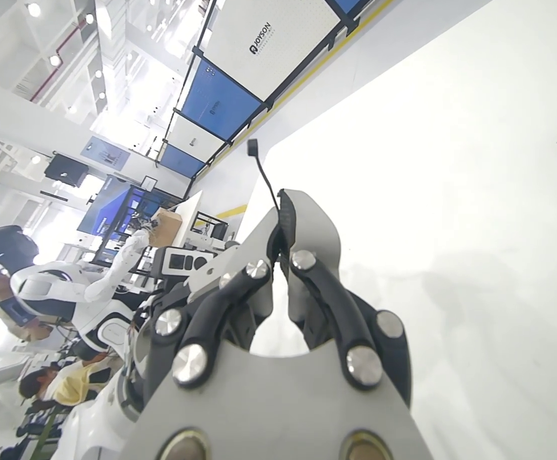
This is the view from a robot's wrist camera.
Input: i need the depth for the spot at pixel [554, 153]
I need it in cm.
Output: The camera is 14.4 centimetres from the spot at pixel [554, 153].
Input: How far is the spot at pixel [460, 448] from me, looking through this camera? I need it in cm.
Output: The depth is 15.6 centimetres.
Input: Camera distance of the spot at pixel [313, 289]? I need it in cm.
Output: Somewhere near 8.2 centimetres.
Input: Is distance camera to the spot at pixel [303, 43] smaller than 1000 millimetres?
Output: no
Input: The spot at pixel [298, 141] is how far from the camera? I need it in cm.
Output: Roughly 49.8 centimetres from the viewpoint.
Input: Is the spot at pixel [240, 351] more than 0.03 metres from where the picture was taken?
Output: yes
